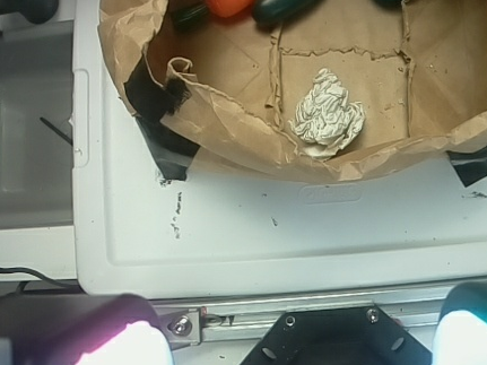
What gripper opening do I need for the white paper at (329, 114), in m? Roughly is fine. 0.05 m.
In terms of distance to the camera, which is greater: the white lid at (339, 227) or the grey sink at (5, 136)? The grey sink.
